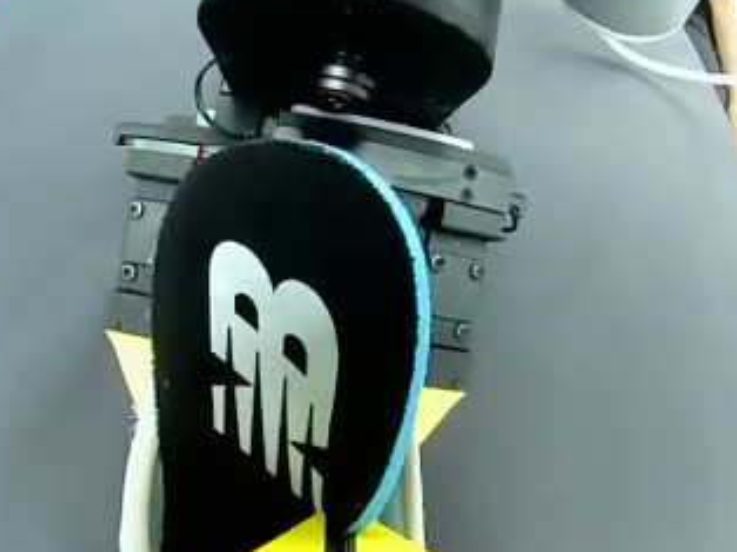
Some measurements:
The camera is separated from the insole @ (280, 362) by 0.101 metres.
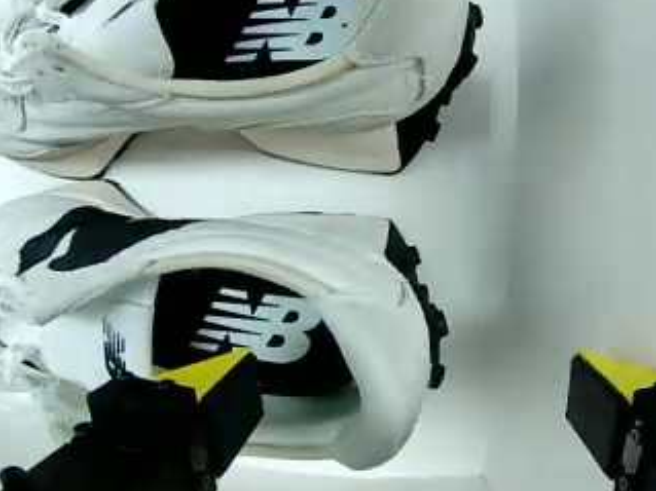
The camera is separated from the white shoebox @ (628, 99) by 0.097 metres.
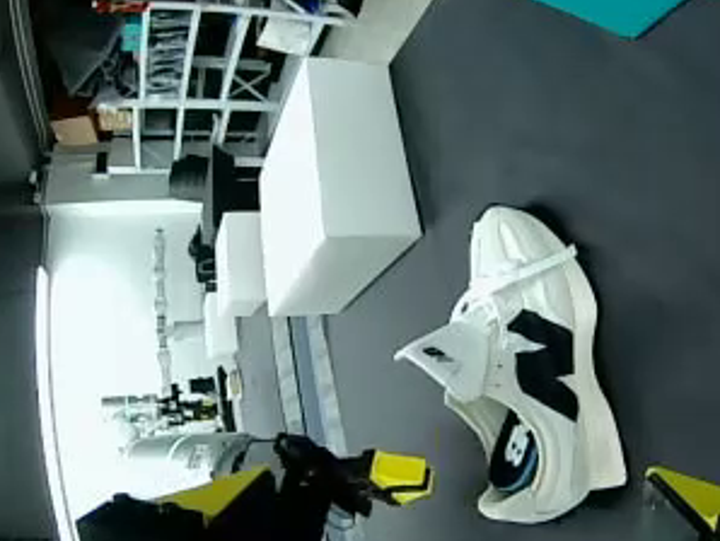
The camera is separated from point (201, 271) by 3.987 metres.
